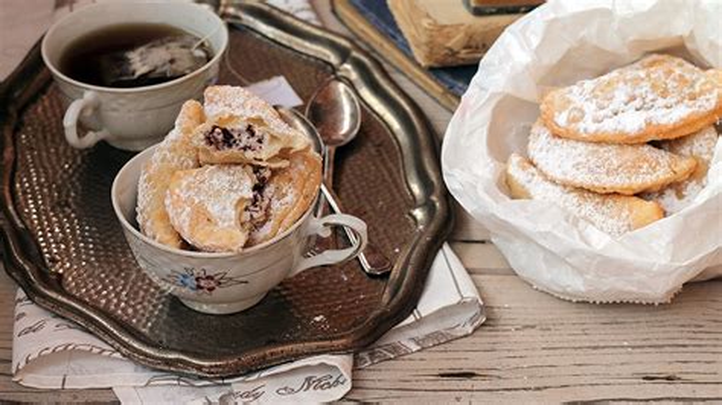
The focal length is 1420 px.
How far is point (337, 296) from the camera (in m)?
0.66
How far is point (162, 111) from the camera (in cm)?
70.6
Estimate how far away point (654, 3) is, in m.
0.70
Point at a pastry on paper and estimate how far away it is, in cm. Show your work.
Position in the image: (605, 163)
Edge pixels: (529, 153), (690, 174)
Size in pixels = √((690 - 529)² + (174 - 153)²) = 162 px
True size ≈ 7.6 cm
Distance = focal length × true size / size in pixels = 1420 × 7.6 / 162 = 66.6 cm
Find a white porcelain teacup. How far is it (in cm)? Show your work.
Position in the image: (227, 267)
Edge pixels: (130, 242), (352, 258)
Size in pixels = √((352 - 130)² + (258 - 242)²) = 223 px
True size ≈ 9.7 cm
Distance = focal length × true size / size in pixels = 1420 × 9.7 / 223 = 61.8 cm
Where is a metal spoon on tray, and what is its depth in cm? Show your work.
Position in the image: (334, 136)
Edge pixels: (326, 81), (370, 273)
Size in pixels = √((370 - 326)² + (273 - 81)²) = 197 px
True size ≈ 10.5 cm
Distance = focal length × true size / size in pixels = 1420 × 10.5 / 197 = 75.7 cm
